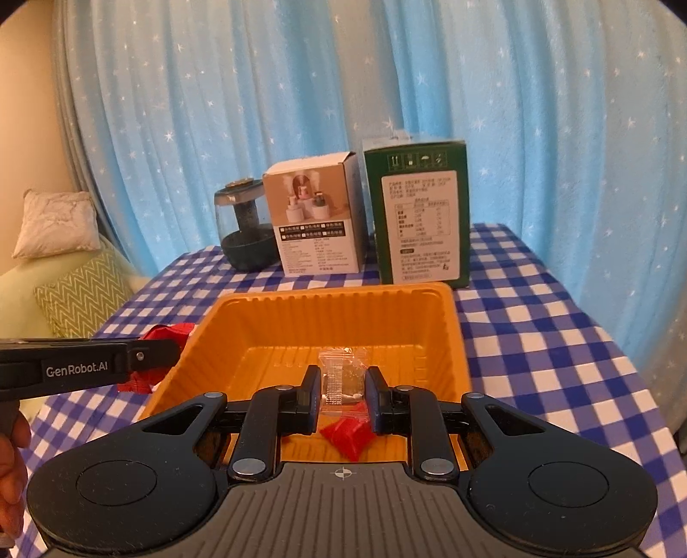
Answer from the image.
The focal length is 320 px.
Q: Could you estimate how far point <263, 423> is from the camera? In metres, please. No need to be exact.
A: 0.07 m
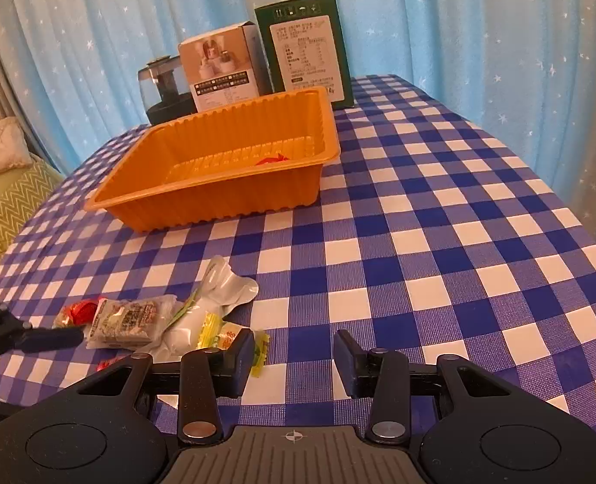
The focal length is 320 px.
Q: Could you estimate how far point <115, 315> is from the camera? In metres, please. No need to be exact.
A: 0.22 m
